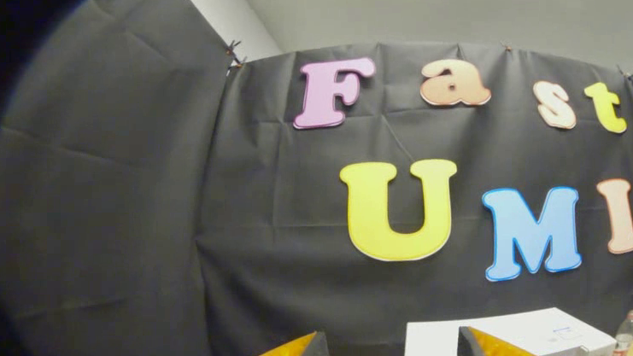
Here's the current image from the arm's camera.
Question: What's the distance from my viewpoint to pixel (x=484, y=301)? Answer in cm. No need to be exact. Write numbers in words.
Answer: Fifty-nine centimetres.

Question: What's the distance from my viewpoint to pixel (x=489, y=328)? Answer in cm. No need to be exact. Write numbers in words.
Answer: Forty-two centimetres.

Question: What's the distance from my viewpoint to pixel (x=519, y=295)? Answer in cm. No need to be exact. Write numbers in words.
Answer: Fifty-six centimetres.

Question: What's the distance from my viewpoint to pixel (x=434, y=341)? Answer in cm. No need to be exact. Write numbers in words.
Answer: Forty-three centimetres.

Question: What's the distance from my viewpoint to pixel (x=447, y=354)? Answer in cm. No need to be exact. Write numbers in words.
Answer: Thirty-six centimetres.

